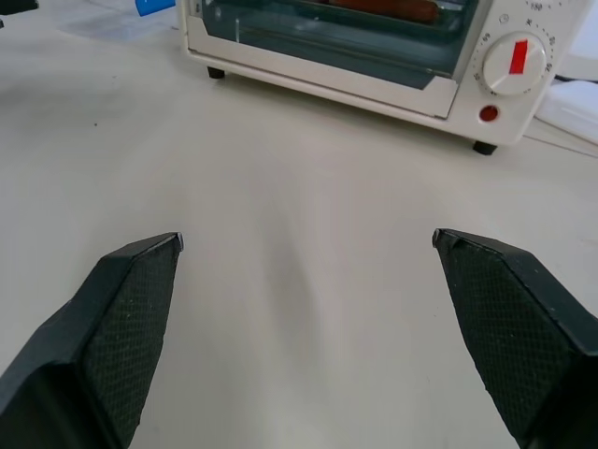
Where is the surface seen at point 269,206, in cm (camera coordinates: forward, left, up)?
(24.9, 1.6, 1.2)

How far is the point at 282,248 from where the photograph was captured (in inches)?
8.69

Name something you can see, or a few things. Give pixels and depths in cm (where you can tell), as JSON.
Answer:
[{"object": "red light", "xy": [488, 113], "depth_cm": 29.1}, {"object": "reddish-brown sausage", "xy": [389, 10]}]

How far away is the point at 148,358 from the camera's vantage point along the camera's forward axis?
76mm

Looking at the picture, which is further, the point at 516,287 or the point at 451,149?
the point at 451,149

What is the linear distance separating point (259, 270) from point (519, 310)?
15.2 cm

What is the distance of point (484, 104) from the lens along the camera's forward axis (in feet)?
0.940

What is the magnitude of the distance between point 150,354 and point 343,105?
34.3cm

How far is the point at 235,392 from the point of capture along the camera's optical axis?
154 millimetres

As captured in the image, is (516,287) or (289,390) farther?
(289,390)

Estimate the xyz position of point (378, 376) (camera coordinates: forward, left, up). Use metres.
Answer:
(0.160, -0.037, -0.066)

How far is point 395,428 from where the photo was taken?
0.141 meters

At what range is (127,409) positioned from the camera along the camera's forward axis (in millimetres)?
67

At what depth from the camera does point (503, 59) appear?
0.266m

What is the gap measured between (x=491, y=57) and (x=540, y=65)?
1.29 inches

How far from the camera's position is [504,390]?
0.234 ft

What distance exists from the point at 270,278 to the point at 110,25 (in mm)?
475

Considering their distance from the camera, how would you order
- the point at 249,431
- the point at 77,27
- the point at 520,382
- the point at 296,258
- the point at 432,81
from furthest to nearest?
the point at 77,27 → the point at 432,81 → the point at 296,258 → the point at 249,431 → the point at 520,382
